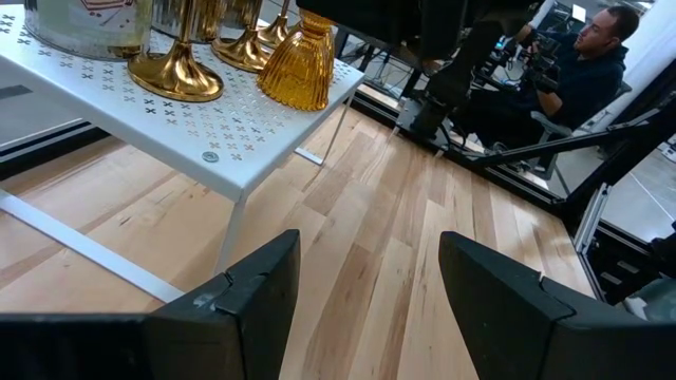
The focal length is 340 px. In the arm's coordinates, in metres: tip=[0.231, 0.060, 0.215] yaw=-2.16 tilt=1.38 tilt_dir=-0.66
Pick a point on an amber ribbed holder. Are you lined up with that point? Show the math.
Amber ribbed holder: at (294, 78)
Where the gripper would land, going straight down: below the image
Offset right in the image ~ -0.049 m
Offset up in the image ~ 0.227 m
Image right, in the arm's axes = (cos(yaw), sin(yaw)) = (cos(-2.16), sin(-2.16)) = (-0.556, -0.831)
Image up, in the arm's axes = (-sin(yaw), cos(yaw)) = (0.831, -0.556)
Move = offset right * image right + offset up * image up = -0.049 * (-0.556, -0.831) + 0.227 * (0.831, -0.556) = (0.216, -0.085) m
Goal = tip + move = (0.231, 0.060) + (0.216, -0.085) = (0.447, -0.025) m
Distance to move = sqrt(0.216**2 + (-0.085)**2) = 0.232 m
Lined up (within 0.02 m)? 0.232 >= 0.02, so no
